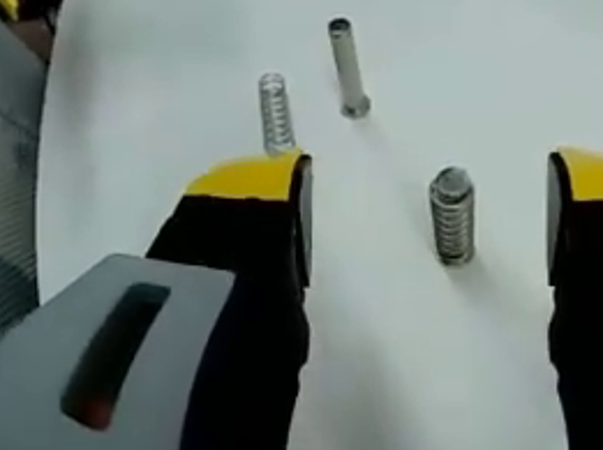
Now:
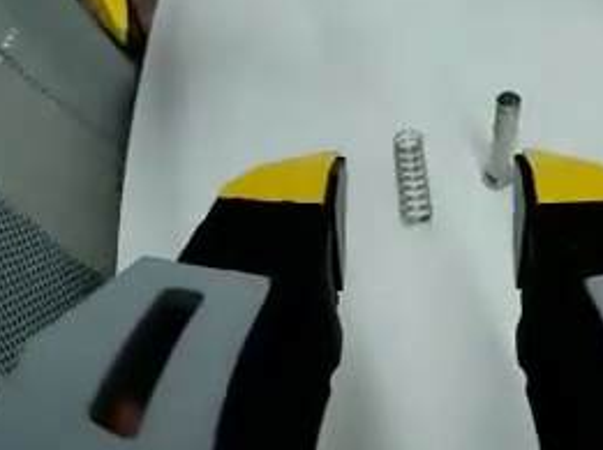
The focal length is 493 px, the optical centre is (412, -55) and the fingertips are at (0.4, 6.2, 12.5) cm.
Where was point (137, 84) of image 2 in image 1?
[46, 78]
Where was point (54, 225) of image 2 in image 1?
out of view
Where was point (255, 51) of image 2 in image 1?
[149, 35]
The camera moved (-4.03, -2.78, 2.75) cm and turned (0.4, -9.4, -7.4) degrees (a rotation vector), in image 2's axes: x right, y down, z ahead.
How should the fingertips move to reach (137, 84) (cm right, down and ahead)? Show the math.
Same point in image 1: (46, 78)
Lens distortion: noticeable, but triangulation still works here
With the camera's turn undone = (46, 78) rotated by (-0.4, 9.4, 7.4) degrees = (146, 30)
Parallax in y = 30 - 84 = -54 px
Pixels from centre = 30 - (-55) = 85 px
Depth = (focal length * move down - pixels from centre * move ahead) / parallax = (493 * (-2.78) - 85 * 2.75) / (-54) = (-1370.54 - 233.75) / (-54) = -1604.29 / (-54) = 29.7 cm
Right of the camera ≈ -19.3 cm
Down from the camera ≈ 9.7 cm
From the fingertips = (right, down, depth) - fingertips = (-19.3, 9.7, 29.7) - (0.4, 6.2, 12.5) = (-19.7, 3.5, 17.2) cm
Would the fingertips close on that exact spot? no
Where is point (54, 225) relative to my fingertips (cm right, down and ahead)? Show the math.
Same point in image 1: out of view, so can't triangulate
Estimated depth ≈ 16.9 cm
Right of the camera ≈ -18.2 cm
Down from the camera ≈ 14.2 cm
From the fingertips = (right, down, depth) - fingertips = (-18.2, 14.2, 16.9) - (0.4, 6.2, 12.5) = (-18.6, 8.0, 4.4) cm
Would the fingertips close on that exact spot? no
